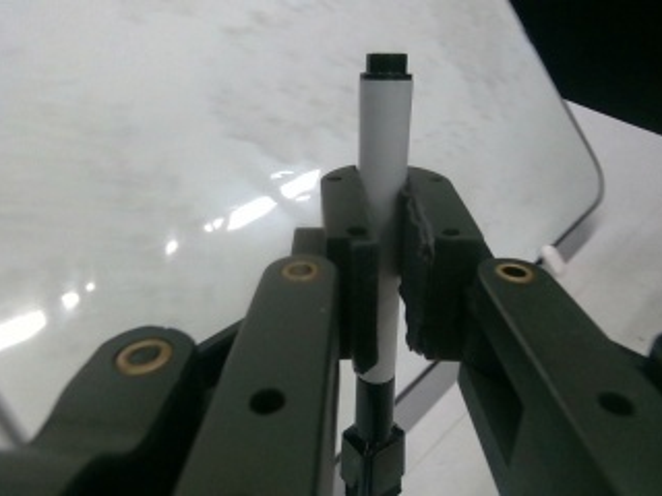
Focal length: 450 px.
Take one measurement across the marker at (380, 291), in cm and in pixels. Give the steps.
True span ~ 9.8 cm
Edges: (377, 441), (387, 55)
Apparent span = sqrt((387 - 377)**2 + (441 - 55)**2) = 386 px
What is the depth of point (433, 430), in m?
0.24
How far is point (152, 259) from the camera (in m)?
0.19
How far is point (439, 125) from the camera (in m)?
0.28
